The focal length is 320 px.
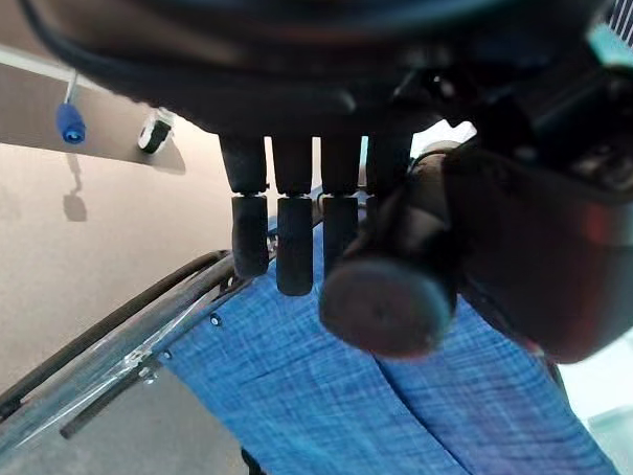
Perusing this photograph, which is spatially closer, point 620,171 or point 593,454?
point 620,171

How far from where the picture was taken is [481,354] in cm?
17.1

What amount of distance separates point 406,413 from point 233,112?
20.8 centimetres

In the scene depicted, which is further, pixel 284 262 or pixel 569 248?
pixel 284 262

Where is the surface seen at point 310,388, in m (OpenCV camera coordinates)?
(-0.004, 0.108, 0.225)

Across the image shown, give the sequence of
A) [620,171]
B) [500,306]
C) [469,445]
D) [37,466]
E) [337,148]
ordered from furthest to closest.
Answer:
[37,466], [469,445], [337,148], [500,306], [620,171]

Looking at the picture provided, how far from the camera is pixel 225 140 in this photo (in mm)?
119

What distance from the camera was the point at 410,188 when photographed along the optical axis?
93 millimetres

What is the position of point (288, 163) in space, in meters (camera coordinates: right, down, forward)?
(-0.011, -0.029, 0.124)

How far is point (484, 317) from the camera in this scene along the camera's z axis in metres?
0.084

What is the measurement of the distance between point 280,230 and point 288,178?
0.86 inches

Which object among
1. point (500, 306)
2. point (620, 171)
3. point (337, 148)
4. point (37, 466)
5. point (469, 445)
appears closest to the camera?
point (620, 171)

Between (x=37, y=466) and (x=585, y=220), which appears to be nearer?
(x=585, y=220)

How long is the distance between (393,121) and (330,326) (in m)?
0.055

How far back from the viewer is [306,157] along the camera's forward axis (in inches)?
4.85

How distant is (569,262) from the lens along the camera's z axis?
60 mm

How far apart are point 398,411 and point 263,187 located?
171 millimetres

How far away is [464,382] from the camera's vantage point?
181mm

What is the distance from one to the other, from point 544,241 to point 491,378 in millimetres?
159

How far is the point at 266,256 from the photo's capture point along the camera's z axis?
0.139 m

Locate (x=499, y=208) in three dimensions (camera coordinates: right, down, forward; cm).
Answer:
(3.8, -0.6, 6.6)

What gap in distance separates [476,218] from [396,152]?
0.047 meters

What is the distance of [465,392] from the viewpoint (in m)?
0.183
